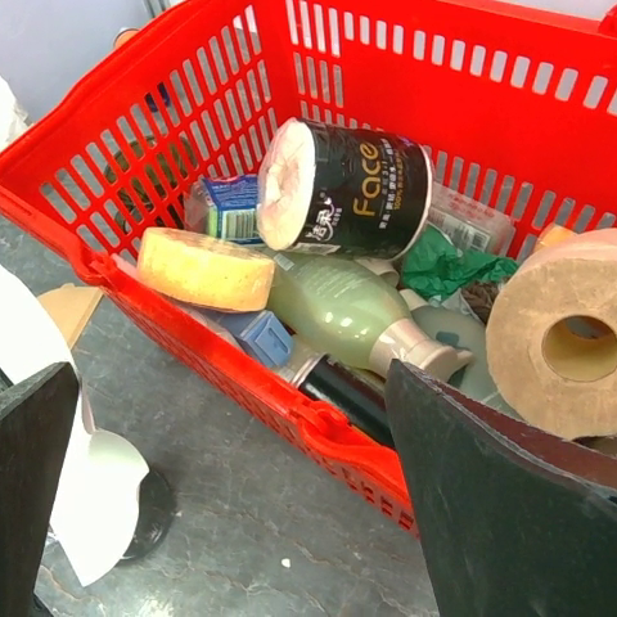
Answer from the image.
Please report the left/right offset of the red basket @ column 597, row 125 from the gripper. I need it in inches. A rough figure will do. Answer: The TCP must translate sideways to align with the red basket @ column 597, row 125, by 10 inches right.
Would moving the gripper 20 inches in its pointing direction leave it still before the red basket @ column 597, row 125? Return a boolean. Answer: False
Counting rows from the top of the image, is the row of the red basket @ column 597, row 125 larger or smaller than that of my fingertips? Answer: The row number is smaller for the red basket @ column 597, row 125.
